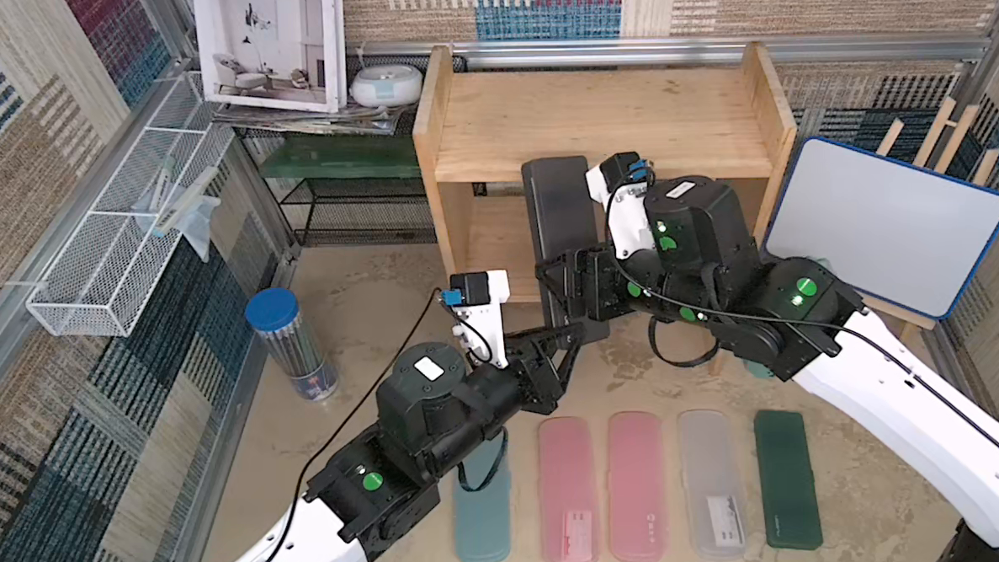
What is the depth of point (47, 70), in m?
0.704
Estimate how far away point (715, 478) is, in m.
0.928
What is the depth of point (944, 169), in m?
0.920
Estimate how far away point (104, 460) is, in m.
0.785
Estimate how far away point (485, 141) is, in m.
0.736
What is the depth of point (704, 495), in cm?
89.6
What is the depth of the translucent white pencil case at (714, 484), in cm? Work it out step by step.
Physical size ~ 21.8 cm
Edge pixels: (705, 409), (722, 560)
Size in the image = sqrt((722 - 705)**2 + (560 - 409)**2) = 152 px
Focal length ~ 640 px
Depth = focal length * physical size / size in the image = 640 * 21.8 / 152 = 91.8 cm
